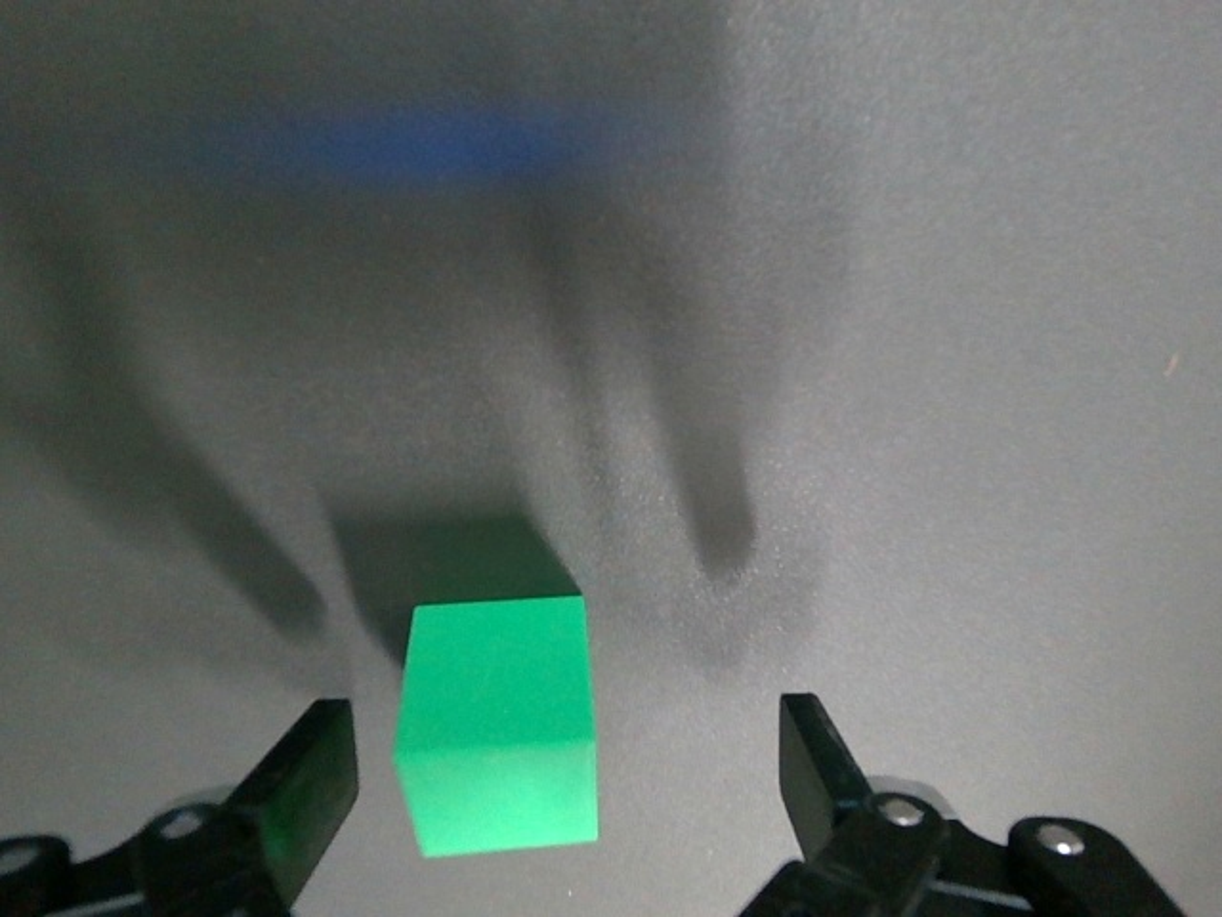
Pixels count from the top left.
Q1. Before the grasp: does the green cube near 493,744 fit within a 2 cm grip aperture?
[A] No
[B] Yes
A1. [A] No

